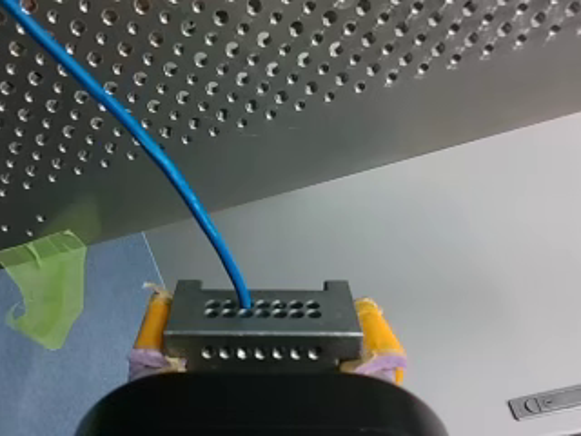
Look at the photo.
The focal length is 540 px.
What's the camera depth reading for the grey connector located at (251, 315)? 12.8 centimeters
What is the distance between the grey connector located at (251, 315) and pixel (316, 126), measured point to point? 26.3 centimeters
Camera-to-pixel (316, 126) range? 37.5 centimeters
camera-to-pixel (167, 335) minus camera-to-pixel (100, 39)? -20.2 centimeters
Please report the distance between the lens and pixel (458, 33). 34.3 centimeters
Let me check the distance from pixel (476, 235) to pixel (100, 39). 58.4 centimeters
